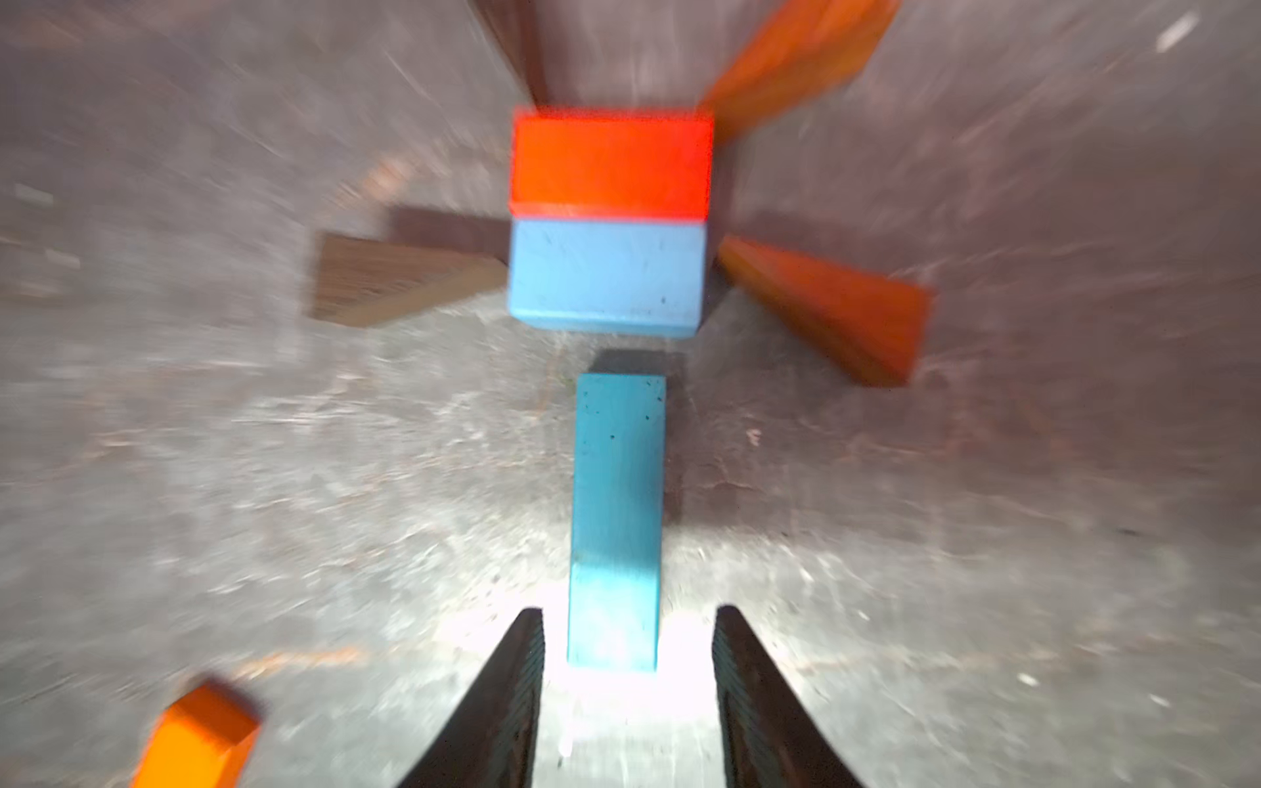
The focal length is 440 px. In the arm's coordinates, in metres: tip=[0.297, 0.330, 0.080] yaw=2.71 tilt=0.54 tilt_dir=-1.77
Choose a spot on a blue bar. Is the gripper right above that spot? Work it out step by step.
Blue bar: at (618, 519)
Going straight down, the gripper lands at: (646, 564)
Gap right in the picture ≈ -0.009 m
Gap up in the picture ≈ 0.013 m
Picture right, in the arm's axes = (cos(yaw), sin(yaw)) = (cos(2.71), sin(2.71)) = (-0.908, 0.418)
Picture up, in the arm's axes = (-sin(yaw), cos(yaw)) = (-0.418, -0.908)
Move = gap right × picture right + gap up × picture up = -0.009 × (-0.908, 0.418) + 0.013 × (-0.418, -0.908) = (0.003, -0.016) m
Goal = tip + move = (0.297, 0.330) + (0.003, -0.016) = (0.300, 0.314) m
Distance to move = √(0.003² + (-0.016)²) = 0.016 m
Lined up (within 0.02 m)? 0.016 < 0.02, so yes
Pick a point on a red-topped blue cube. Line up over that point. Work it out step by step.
Red-topped blue cube: at (609, 222)
Going straight down, the gripper lands at: (646, 564)
Gap right in the picture ≈ -0.010 m
Gap up in the picture ≈ 0.098 m
Picture right, in the arm's axes = (cos(yaw), sin(yaw)) = (cos(2.71), sin(2.71)) = (-0.908, 0.418)
Picture up, in the arm's axes = (-sin(yaw), cos(yaw)) = (-0.418, -0.908)
Move = gap right × picture right + gap up × picture up = -0.010 × (-0.908, 0.418) + 0.098 × (-0.418, -0.908) = (-0.032, -0.093) m
Goal = tip + move = (0.297, 0.330) + (-0.032, -0.093) = (0.265, 0.237) m
Distance to move = √((-0.032)² + (-0.093)²) = 0.098 m
Lined up to begin with (within 0.02 m)? 0.098 ≥ 0.02, so no
